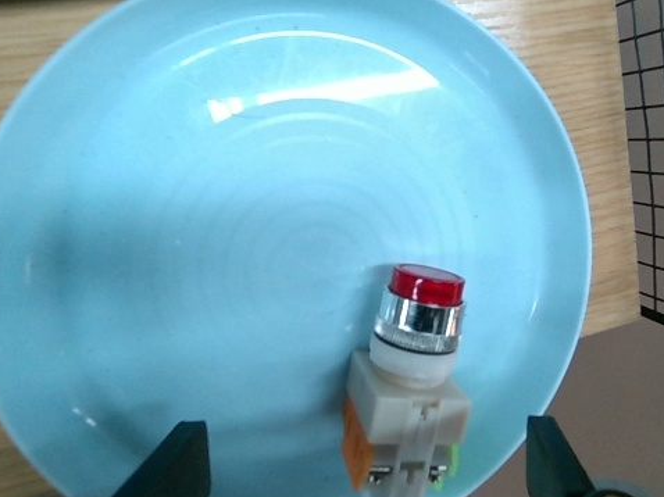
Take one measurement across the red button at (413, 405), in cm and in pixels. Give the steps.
Real size: about 4.2 cm
Edges: (346, 398), (468, 411)
Apparent size = sqrt((468 - 346)^2 + (411 - 398)^2) = 123 px
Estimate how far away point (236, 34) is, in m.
0.159
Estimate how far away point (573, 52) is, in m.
0.198
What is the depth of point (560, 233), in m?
0.192
